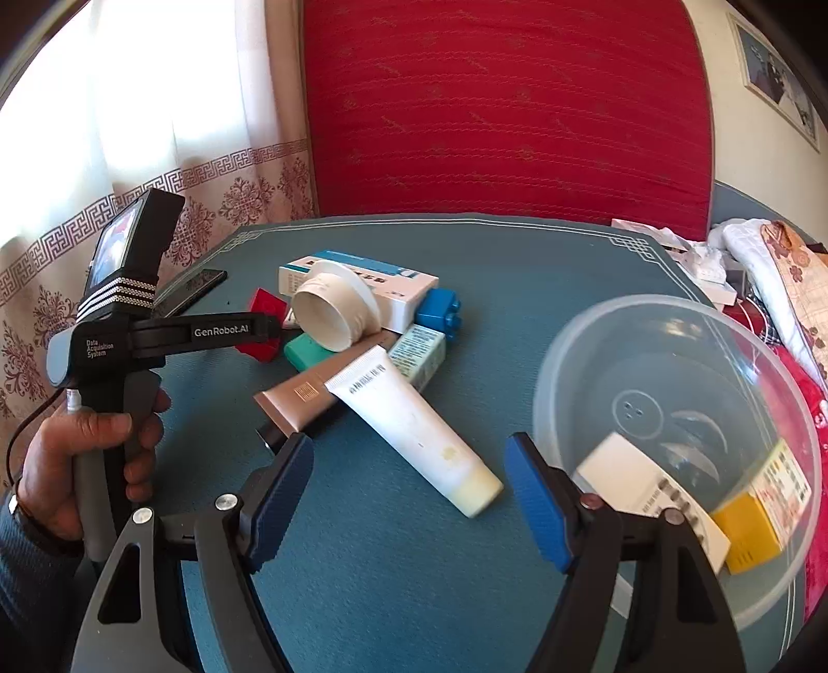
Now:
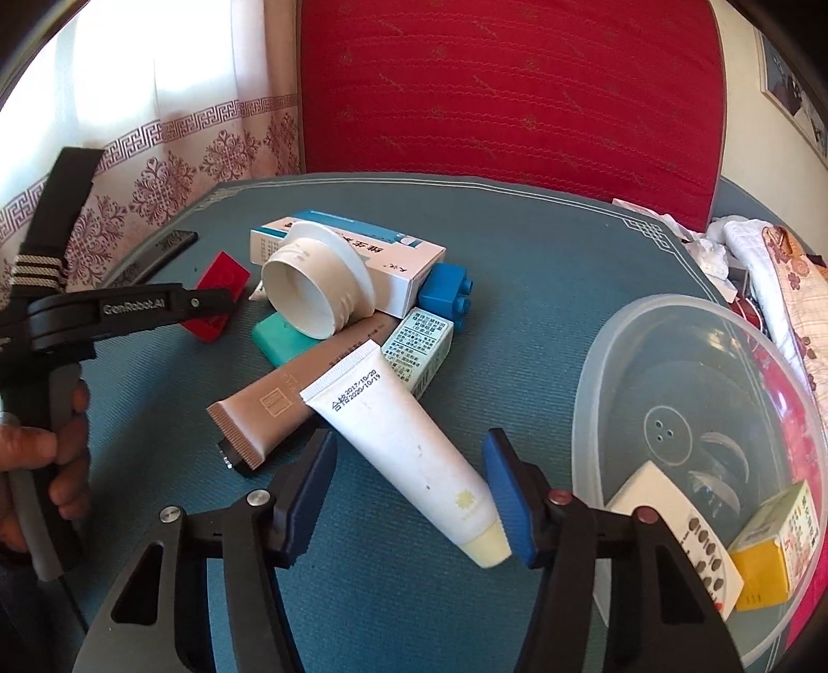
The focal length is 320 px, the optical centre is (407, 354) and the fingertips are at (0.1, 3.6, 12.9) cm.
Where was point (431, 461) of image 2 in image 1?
[422, 423]
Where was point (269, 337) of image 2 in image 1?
[298, 351]
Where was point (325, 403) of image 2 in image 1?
[344, 388]
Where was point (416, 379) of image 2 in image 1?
[414, 375]
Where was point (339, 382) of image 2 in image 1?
[354, 374]
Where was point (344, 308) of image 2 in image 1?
[358, 326]
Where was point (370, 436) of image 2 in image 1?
[378, 412]
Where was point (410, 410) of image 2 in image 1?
[407, 392]
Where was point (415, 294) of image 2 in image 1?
[413, 314]
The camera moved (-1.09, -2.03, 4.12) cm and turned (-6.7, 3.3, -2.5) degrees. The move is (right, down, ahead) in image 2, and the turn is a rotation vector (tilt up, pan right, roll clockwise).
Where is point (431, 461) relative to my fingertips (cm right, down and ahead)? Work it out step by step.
Same point in image 1: (422, 423)
Lens distortion: small
Without the rotation = (422, 423) rotated by (6.7, -3.3, 2.5) degrees = (401, 385)
Shift in y = 385 - 461 = -76 px
Pixels from centre = 385 - 354 = 31 px
Depth = (focal length * move down - pixels from centre * move ahead) / shift = (320 * (-2.03) - 31 * 4.12) / (-76) = (-649.6 - 127.72) / (-76) = -777.32 / (-76) = 10.2 cm
Right of the camera = (x - centre x) * depth / focal length = (431 - 407) * 10.2 / 320 = 0.8 cm
Down from the camera = (y - centre y) * depth / focal length = (461 - 354) * 10.2 / 320 = 3.4 cm
From the fingertips = (right, down, depth) - fingertips = (0.8, 3.4, 10.2) - (0.1, 3.6, 12.9) = (0.7, -0.2, -2.7) cm
If I closed now, would that point be between the fingertips? maybe
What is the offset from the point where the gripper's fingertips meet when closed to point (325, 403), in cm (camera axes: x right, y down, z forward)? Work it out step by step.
Same point in image 1: (344, 388)
Lens distortion: small
Without the rotation = (344, 388) rotated by (6.7, -3.3, 2.5) degrees = (324, 347)
Shift in y = 347 - 403 = -56 px
Pixels from centre = 347 - 354 = -7 px
Depth = (focal length * move down - pixels from centre * move ahead) / shift = (320 * (-2.03) - (-7) * 4.12) / (-56) = (-649.6 - (-28.84)) / (-56) = -620.76 / (-56) = 11.1 cm
Right of the camera = (x - centre x) * depth / focal length = (325 - 407) * 11.1 / 320 = -2.8 cm
Down from the camera = (y - centre y) * depth / focal length = (403 - 354) * 11.1 / 320 = 1.7 cm
From the fingertips = (right, down, depth) - fingertips = (-2.8, 1.7, 11.1) - (0.1, 3.6, 12.9) = (-2.9, -1.9, -1.8) cm
If I closed now, would that point be between the fingertips? no
